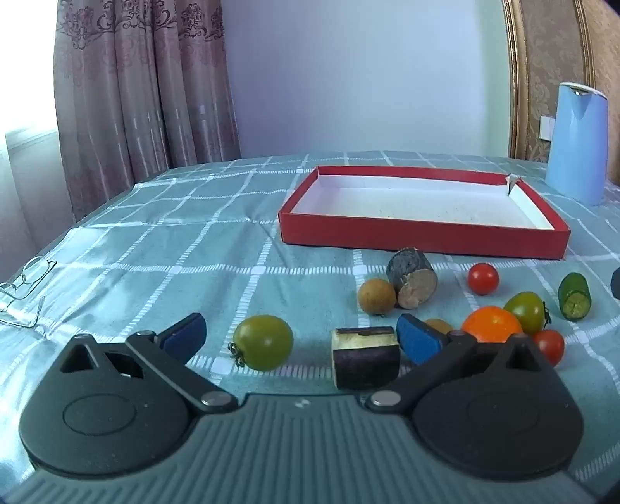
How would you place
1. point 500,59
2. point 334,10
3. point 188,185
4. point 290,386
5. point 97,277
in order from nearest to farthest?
point 290,386
point 97,277
point 188,185
point 500,59
point 334,10

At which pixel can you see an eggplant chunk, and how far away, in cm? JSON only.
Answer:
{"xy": [365, 357], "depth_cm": 13.0}

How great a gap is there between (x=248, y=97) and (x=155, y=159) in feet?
1.89

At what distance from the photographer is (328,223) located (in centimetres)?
26.9

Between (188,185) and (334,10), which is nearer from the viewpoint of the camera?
(188,185)

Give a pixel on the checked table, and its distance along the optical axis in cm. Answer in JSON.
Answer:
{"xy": [155, 217], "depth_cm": 39.5}

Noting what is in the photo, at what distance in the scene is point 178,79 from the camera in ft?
2.89

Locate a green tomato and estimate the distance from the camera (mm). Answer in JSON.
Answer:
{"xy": [264, 342], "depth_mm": 155}

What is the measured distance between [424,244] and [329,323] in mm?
125

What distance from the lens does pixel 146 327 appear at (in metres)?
0.20

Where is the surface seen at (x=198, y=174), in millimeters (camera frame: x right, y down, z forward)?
(-234, -162, 613)

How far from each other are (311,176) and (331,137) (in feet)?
2.82

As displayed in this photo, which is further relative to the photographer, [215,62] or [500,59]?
[215,62]

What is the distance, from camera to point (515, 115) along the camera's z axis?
739 millimetres

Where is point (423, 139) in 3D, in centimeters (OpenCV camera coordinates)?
(48.7, -42.5, 102.8)

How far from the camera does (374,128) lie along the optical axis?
108.4 centimetres

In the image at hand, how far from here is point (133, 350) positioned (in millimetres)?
78

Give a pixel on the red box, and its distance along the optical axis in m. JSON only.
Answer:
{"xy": [422, 237], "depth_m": 0.250}

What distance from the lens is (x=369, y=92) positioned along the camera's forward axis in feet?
3.34

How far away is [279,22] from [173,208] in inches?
41.97

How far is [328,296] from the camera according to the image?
0.725ft
